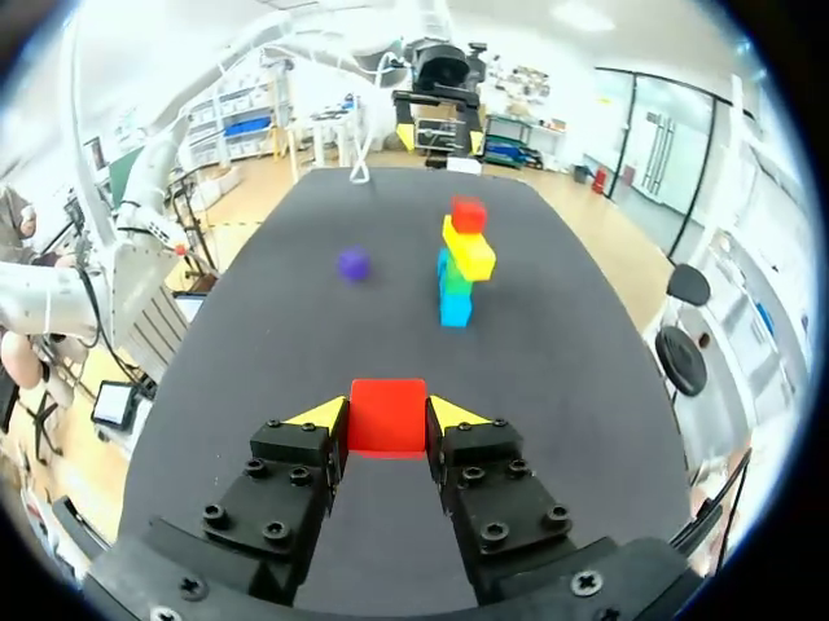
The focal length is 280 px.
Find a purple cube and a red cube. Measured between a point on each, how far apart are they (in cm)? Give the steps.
Purple cube: at (355, 261), depth ~ 35.8 cm
Red cube: at (468, 210), depth ~ 28.8 cm
Offset in the image plane ~ 14.3 cm
Depth offset = 35.8 - 28.8 = 7.0 cm
Straight-line distance = sqrt(offset in the image plane**2 + depth offset**2) = sqrt(14.3**2 + 7.0**2) = 15.9 cm
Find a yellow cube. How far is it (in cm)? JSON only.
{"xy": [473, 255], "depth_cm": 27.6}
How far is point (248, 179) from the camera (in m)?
2.867
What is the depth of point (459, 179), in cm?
69.2
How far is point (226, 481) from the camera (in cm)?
17.4
